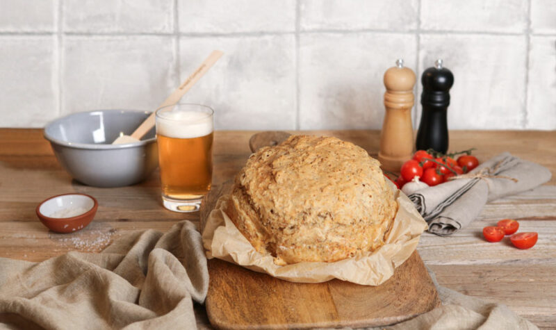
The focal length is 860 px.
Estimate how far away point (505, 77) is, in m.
1.669
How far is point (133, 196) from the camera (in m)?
1.351
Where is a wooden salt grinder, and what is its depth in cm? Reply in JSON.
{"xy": [397, 117], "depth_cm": 142.5}
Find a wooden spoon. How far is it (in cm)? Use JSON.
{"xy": [172, 99], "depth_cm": 136.2}
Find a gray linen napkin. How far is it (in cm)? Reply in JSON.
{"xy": [475, 192], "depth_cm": 128.0}
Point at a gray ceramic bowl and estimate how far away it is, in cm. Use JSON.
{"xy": [99, 150], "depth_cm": 129.9}
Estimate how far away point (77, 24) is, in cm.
163.6
